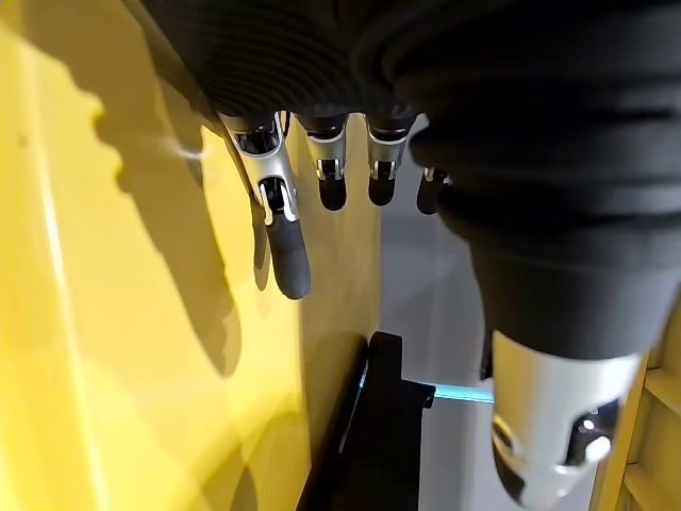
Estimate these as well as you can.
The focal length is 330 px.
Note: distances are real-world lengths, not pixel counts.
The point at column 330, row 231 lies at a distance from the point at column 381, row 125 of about 10.2 centimetres.
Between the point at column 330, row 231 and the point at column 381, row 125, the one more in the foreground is the point at column 381, row 125.
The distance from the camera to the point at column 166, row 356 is 9.1 centimetres.
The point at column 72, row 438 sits 6.8 centimetres from the camera.
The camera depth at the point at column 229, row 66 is 7.9 centimetres.
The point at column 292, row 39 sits 6.7 centimetres from the camera.
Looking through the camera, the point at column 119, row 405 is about 7.8 centimetres away.
